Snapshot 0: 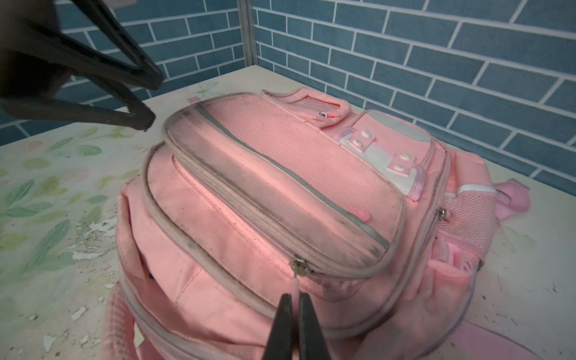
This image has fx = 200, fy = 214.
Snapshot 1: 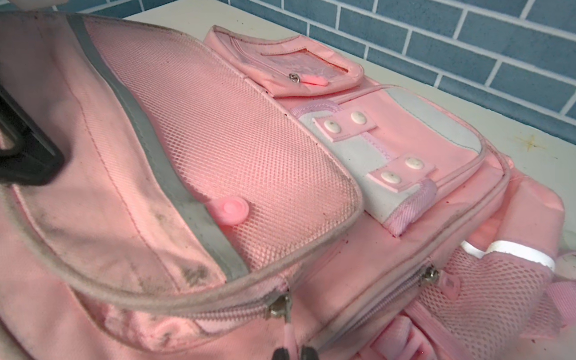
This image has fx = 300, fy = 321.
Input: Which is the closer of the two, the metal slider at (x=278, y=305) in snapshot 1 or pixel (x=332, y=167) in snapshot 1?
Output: The metal slider at (x=278, y=305) in snapshot 1
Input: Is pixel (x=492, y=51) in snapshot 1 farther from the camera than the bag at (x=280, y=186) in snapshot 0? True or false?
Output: True
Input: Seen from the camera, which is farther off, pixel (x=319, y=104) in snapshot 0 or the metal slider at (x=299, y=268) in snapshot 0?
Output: Pixel (x=319, y=104) in snapshot 0
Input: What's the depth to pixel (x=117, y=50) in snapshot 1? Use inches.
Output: 8.0 inches
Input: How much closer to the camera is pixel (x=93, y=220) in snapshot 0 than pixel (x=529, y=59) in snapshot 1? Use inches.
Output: 3.9 inches
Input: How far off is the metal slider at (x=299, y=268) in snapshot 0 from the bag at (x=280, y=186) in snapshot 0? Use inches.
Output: 2.5 inches
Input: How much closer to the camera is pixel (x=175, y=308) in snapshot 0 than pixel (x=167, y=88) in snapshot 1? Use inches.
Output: 2.1 inches
